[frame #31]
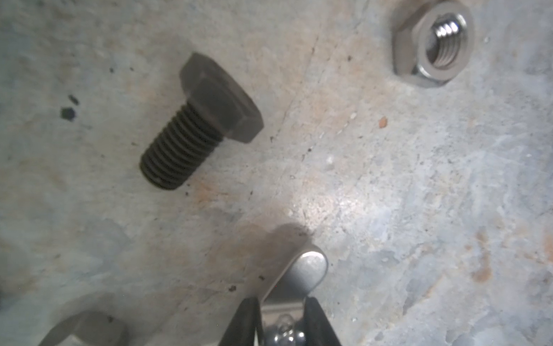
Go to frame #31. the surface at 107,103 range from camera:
7.0 centimetres
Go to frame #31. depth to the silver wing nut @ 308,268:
9.2 centimetres
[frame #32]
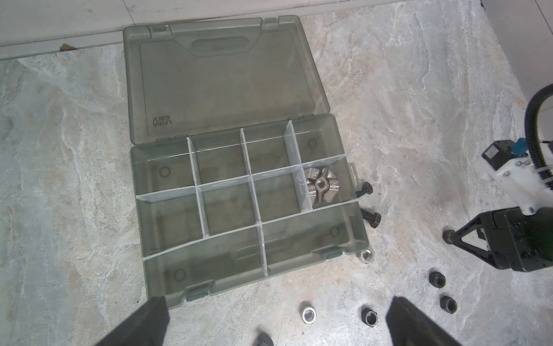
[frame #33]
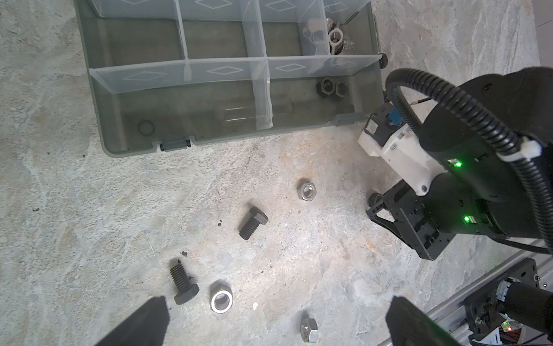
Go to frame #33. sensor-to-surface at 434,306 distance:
38.5 centimetres
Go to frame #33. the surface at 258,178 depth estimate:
28.7 centimetres
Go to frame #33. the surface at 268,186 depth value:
29.1 centimetres
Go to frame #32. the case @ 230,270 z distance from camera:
34.8 centimetres
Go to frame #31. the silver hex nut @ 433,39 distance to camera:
8.0 centimetres
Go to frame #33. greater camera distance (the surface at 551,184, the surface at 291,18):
the surface at 291,18
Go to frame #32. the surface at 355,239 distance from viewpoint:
37.2 centimetres
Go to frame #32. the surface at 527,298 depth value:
42.2 centimetres
